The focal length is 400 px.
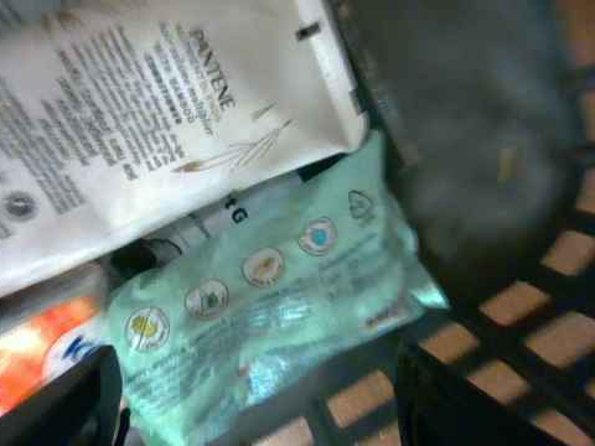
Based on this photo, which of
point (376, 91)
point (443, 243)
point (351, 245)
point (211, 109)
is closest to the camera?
point (211, 109)

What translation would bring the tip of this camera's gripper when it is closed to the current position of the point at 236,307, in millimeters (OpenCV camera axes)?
(-8, -9, 24)

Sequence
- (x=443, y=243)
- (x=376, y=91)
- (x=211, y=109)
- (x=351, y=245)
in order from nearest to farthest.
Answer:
1. (x=211, y=109)
2. (x=351, y=245)
3. (x=376, y=91)
4. (x=443, y=243)

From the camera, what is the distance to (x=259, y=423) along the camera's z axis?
0.542ft

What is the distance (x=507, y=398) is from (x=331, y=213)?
0.083 meters

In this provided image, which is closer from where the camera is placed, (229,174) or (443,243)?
(229,174)

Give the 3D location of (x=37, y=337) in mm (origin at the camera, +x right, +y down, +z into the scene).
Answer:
(-73, 32, 106)

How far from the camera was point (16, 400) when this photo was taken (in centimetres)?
10.8

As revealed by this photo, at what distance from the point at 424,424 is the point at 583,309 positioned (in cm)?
9.6

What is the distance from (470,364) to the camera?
0.151 metres

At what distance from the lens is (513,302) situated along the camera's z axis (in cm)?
16.2

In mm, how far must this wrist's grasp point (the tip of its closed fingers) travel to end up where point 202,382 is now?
38

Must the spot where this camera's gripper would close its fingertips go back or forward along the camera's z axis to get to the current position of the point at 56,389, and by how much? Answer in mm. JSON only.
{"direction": "back", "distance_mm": 25}

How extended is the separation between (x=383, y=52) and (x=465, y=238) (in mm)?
82

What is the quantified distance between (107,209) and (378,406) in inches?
4.77

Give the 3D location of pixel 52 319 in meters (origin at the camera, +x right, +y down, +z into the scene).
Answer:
(-0.069, 0.027, 0.106)

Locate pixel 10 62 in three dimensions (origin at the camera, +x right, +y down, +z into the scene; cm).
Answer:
(-6.9, -3.9, 9.1)

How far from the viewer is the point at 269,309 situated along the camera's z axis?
0.123 meters

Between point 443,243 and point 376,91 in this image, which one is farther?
point 443,243

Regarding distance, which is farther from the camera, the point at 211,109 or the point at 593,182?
the point at 593,182

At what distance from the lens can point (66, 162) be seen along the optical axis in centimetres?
9.9

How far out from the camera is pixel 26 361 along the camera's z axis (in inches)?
4.18

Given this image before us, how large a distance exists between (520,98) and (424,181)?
46mm

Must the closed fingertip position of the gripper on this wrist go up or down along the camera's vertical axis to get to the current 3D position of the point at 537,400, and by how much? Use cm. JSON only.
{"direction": "down", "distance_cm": 2.1}

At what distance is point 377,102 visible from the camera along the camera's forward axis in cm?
14.8

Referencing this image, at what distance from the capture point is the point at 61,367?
4.33 inches

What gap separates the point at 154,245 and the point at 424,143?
107mm
